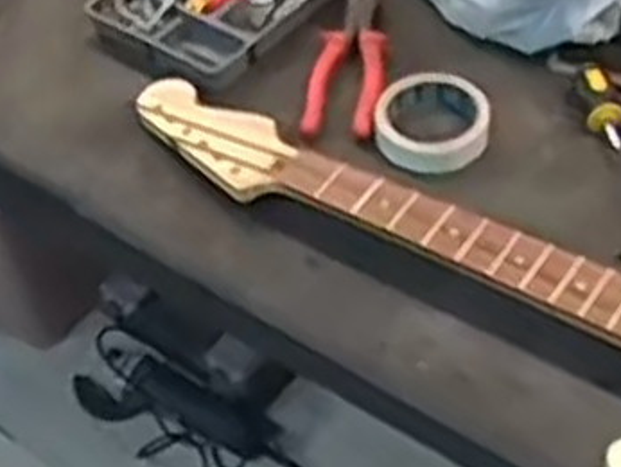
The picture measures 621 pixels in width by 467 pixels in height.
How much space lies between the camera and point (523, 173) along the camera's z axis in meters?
1.08

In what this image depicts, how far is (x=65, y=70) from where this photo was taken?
1.19 m

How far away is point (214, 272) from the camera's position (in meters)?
1.01

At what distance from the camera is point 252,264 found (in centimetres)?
100.7

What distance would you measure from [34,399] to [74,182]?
807 millimetres

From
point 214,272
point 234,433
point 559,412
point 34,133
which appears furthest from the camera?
point 234,433

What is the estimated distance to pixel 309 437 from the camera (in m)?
1.71

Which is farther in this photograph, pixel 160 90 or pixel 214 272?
pixel 160 90

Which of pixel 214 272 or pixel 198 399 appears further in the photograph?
pixel 198 399

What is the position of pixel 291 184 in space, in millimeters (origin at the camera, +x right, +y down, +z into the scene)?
(-15, -39, 1019)

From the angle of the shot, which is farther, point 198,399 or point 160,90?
point 198,399

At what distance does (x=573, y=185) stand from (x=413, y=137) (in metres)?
0.14

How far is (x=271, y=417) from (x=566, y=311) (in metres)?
0.86

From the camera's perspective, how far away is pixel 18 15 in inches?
49.97

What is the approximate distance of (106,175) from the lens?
1078 mm

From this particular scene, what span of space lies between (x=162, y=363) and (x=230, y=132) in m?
0.76

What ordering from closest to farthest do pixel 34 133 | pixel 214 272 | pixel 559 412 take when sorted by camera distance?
pixel 559 412, pixel 214 272, pixel 34 133

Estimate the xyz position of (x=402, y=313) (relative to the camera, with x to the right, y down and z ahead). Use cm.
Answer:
(6.9, 6.0, 96.5)

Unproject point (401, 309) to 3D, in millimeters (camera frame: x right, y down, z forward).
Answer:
(68, 58, 966)

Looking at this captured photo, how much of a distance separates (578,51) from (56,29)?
1.617ft

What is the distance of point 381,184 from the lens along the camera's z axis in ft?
3.28

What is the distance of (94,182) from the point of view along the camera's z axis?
107.3cm

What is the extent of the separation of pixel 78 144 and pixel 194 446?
0.72 m
